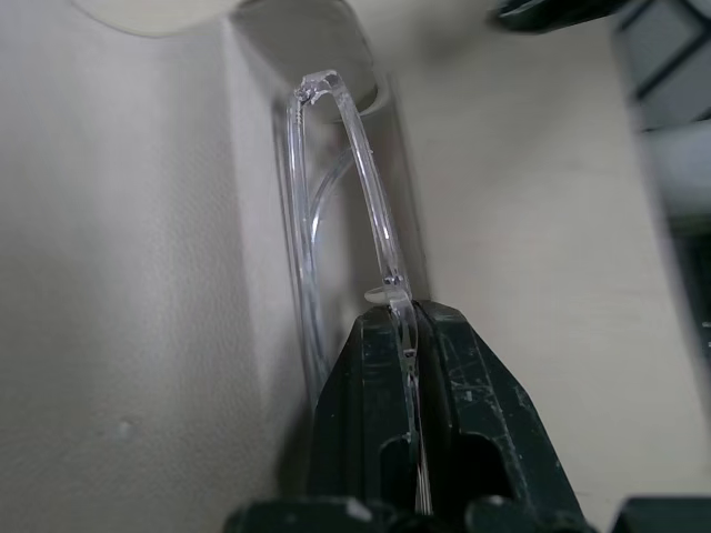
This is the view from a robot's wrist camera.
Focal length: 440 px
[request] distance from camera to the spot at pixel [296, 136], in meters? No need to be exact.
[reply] 0.12m
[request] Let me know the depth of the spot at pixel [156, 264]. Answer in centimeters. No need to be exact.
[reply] 10cm
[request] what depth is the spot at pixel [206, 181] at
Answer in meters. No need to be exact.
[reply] 0.11m
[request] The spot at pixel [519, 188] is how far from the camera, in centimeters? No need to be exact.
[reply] 16cm
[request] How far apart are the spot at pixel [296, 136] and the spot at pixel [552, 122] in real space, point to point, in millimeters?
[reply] 107mm
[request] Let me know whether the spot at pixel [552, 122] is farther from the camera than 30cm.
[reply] no
